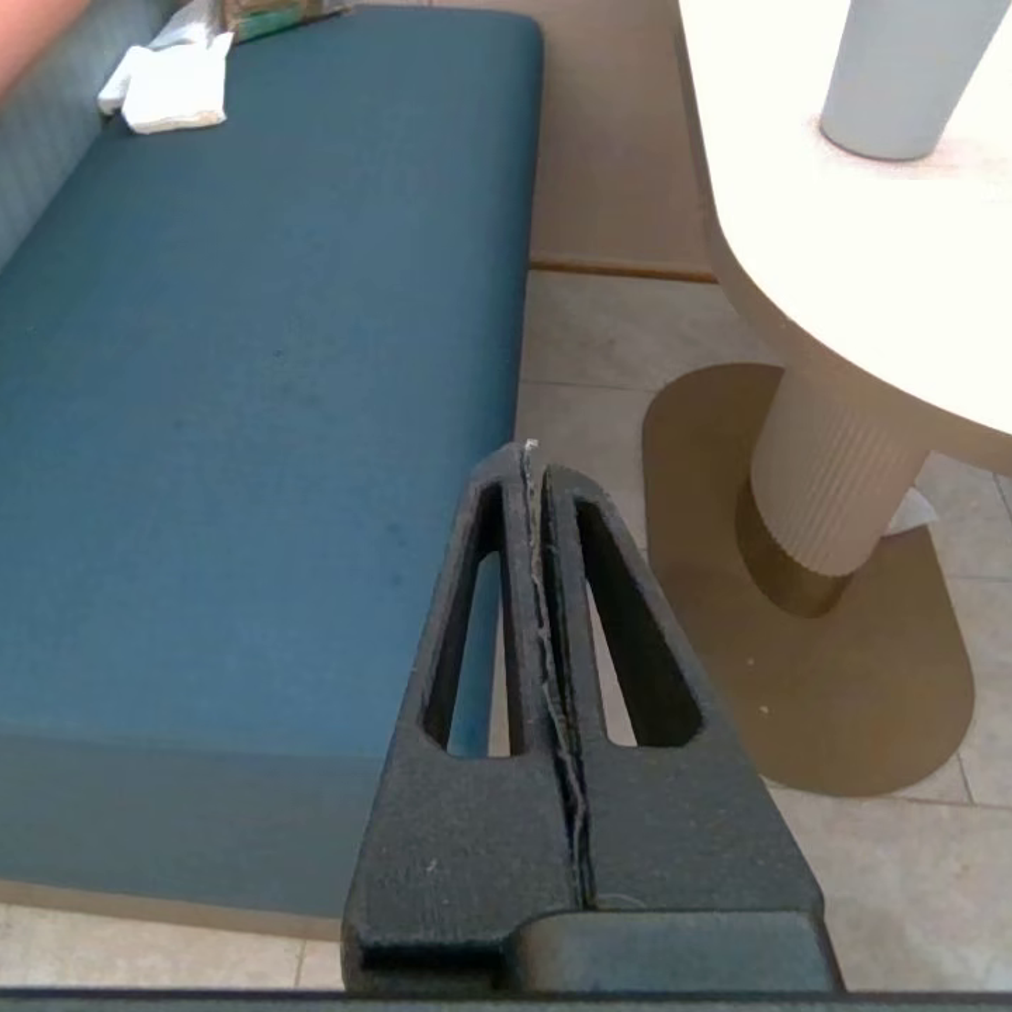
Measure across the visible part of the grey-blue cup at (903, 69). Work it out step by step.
True size ≈ 6.4 cm
Endpoints: (837, 52), (967, 86)
Size in the image = √((967 − 837)² + (86 − 52)²) = 134 px
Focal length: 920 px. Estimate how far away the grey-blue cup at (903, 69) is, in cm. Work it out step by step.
Distance = focal length × true size ÷ size in the image = 920 × 6.4 ÷ 134 = 43.9 cm
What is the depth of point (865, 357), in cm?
35.8
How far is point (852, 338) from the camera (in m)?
0.37
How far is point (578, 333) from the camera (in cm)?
161.2
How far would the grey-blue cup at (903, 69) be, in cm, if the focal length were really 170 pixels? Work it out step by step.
Distance = focal length × true size ÷ size in the image = 170 × 6.4 ÷ 134 = 8.1 cm
